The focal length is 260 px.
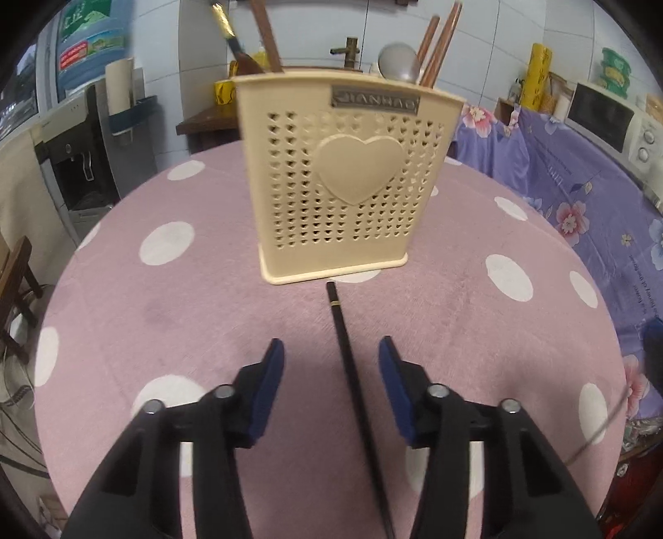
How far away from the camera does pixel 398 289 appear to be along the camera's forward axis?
0.686 ft

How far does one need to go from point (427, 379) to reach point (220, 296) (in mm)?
165

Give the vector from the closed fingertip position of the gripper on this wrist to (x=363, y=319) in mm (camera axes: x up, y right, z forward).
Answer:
(4, 24, 57)

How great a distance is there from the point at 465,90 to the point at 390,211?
118.3 cm

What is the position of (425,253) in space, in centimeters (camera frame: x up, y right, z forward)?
(2.4, 9.4, 24.3)

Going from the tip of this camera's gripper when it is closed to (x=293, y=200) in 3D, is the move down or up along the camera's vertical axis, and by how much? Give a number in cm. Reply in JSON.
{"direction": "up", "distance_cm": 8.2}

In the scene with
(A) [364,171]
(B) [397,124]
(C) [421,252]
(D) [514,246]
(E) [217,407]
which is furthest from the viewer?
(D) [514,246]

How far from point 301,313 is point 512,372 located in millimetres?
181

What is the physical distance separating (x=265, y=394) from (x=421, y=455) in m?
0.110

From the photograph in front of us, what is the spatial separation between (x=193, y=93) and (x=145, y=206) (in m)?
0.685

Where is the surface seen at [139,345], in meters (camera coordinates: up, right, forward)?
(-0.052, -0.150, 0.151)

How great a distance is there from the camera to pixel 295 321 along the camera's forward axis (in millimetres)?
182

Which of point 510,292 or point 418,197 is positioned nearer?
point 418,197

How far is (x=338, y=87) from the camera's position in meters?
0.100

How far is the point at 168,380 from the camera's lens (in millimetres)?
138

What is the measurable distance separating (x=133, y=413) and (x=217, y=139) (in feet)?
2.621

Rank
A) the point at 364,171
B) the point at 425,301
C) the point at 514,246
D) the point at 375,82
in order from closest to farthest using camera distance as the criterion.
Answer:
1. the point at 375,82
2. the point at 364,171
3. the point at 425,301
4. the point at 514,246

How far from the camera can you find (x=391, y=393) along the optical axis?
0.091 m

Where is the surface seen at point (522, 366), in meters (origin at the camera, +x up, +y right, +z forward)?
(-0.075, 0.163, 0.162)

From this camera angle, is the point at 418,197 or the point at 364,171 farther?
the point at 418,197

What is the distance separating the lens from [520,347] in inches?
6.90

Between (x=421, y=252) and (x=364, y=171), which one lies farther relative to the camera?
(x=421, y=252)

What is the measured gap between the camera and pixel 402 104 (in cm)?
11.3

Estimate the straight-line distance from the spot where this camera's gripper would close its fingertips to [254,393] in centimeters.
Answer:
6.0

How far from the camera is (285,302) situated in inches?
7.54

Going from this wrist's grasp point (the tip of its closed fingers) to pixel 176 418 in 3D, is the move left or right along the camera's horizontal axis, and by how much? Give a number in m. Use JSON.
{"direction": "left", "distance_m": 0.053}

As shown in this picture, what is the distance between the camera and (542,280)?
0.236 meters
